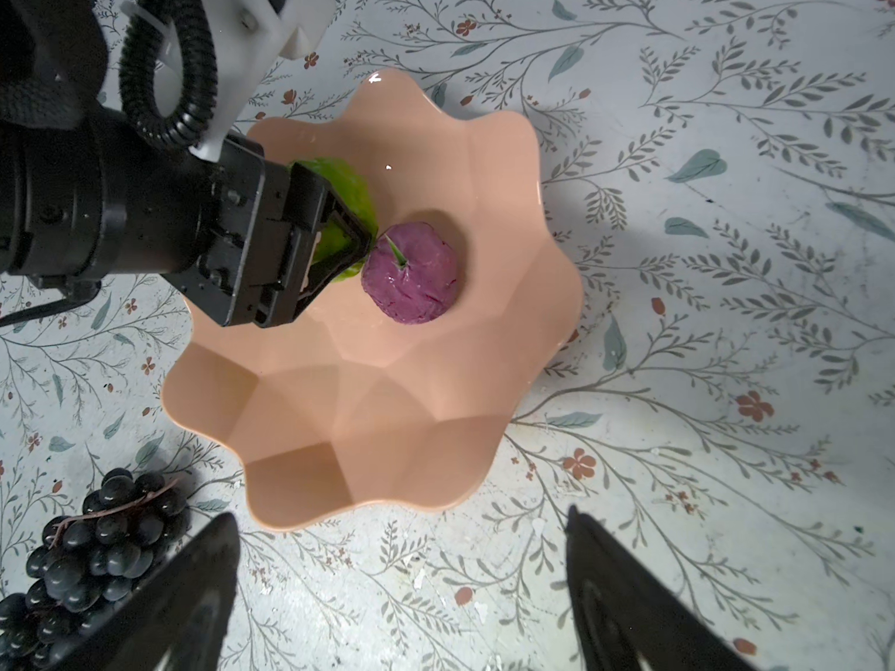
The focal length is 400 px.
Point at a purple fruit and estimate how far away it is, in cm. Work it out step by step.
Location: (410, 282)
Opposite edges: (378, 237), (445, 310)
Size in pixels = √((445 - 378)² + (310 - 237)²) = 99 px
Physical size ≈ 5.7 cm
Depth = focal length × physical size / size in pixels = 400 × 5.7 / 99 = 23.0 cm
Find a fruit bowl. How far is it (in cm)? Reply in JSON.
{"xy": [360, 409], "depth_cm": 24.9}
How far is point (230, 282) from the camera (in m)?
0.160
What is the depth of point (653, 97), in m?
0.261
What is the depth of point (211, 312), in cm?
16.6
